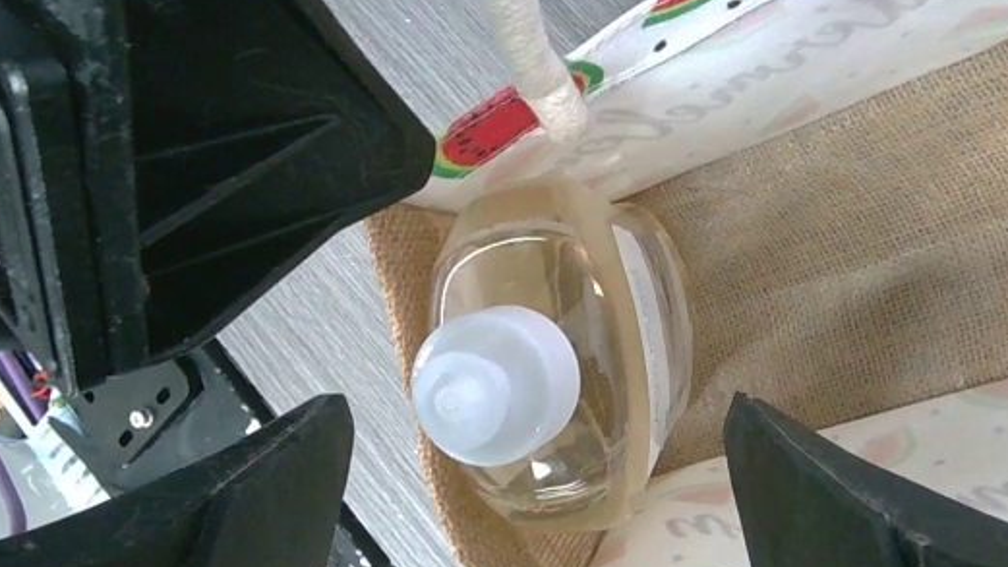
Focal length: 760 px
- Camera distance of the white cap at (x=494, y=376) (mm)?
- 141 mm.
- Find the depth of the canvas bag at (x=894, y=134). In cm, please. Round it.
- 28 cm.
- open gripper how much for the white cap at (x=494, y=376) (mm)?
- 35 mm.
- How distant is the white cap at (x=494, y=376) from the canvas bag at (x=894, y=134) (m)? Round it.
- 0.21 m.
